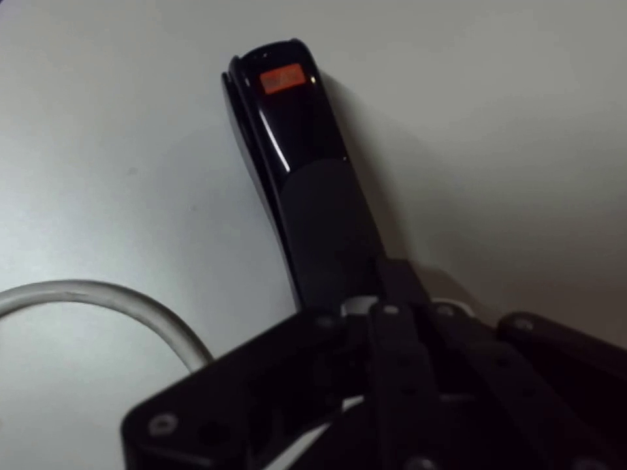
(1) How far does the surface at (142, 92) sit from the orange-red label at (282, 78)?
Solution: approximately 6.5cm
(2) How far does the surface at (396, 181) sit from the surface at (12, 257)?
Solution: approximately 16.6cm
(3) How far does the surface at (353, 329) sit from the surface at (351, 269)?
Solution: approximately 3.7cm
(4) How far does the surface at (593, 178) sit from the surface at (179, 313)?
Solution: approximately 20.2cm
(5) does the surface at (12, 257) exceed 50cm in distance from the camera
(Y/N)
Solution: N
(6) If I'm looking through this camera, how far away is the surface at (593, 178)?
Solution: approximately 23.2cm
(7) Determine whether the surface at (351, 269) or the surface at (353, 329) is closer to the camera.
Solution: the surface at (353, 329)
